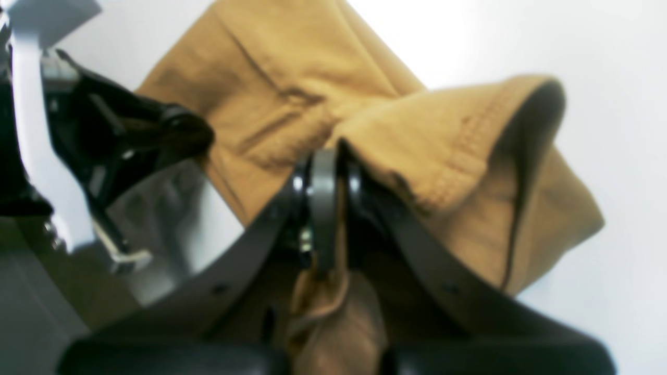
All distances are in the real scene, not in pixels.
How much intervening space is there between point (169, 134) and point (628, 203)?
286 millimetres

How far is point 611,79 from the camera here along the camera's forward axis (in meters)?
0.165

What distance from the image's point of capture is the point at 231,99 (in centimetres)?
19.7

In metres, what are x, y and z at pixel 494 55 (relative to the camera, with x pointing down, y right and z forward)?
(-0.081, 0.098, 0.174)

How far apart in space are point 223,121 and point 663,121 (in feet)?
0.891

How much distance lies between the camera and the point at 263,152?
0.630 ft

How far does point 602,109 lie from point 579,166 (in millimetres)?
35

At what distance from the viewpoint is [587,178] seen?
171mm

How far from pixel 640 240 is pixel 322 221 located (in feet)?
0.673

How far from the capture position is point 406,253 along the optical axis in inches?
2.59

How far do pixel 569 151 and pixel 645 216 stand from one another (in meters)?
0.059

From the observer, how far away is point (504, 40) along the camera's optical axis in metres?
0.172

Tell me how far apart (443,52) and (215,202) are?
0.617 ft

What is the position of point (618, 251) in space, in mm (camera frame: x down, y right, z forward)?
(39, 173, 172)

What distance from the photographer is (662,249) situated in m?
0.167

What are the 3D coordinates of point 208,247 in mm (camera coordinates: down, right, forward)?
(46, -98, 222)

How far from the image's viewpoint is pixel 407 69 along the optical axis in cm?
18.0

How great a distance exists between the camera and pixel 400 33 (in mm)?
182
